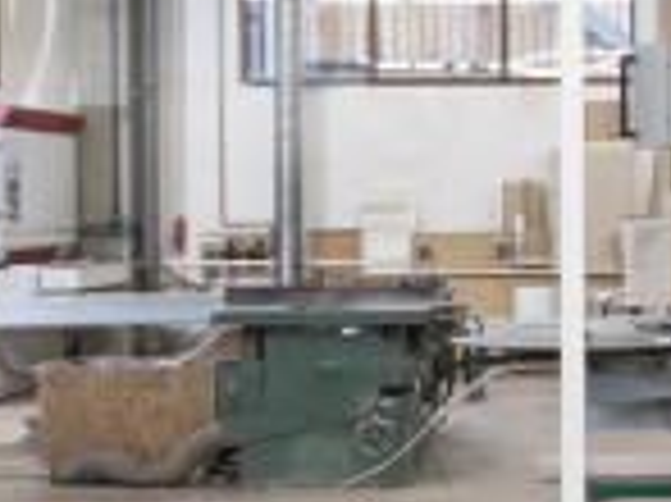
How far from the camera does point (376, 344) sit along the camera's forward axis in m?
7.83

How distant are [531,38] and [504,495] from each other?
5278 millimetres

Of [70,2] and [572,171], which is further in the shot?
[70,2]

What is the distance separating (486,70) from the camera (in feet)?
40.0

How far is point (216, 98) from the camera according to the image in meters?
12.2

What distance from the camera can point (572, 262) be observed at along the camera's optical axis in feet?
13.6

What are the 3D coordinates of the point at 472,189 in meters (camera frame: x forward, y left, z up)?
(12.02, -0.83, 0.37)

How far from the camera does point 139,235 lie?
40.1ft

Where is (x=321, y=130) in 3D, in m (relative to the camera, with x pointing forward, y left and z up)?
(12.17, 0.07, 0.73)

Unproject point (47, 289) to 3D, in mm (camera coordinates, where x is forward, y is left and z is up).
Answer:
(9975, 1370, -190)

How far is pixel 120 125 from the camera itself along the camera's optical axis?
39.7ft

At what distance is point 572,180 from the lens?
4.16 meters

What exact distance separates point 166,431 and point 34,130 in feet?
10.7

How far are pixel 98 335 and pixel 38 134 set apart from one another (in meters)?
1.32

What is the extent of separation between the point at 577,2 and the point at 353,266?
795cm

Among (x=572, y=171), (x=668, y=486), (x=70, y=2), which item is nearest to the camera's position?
(x=572, y=171)

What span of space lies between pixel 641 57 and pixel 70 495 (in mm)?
3769

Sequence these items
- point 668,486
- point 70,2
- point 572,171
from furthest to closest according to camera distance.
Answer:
point 70,2 > point 668,486 > point 572,171

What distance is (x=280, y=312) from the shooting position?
7.78m

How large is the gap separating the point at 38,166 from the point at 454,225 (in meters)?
2.45

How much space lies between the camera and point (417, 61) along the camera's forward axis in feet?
40.3

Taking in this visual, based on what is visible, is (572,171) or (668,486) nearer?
(572,171)
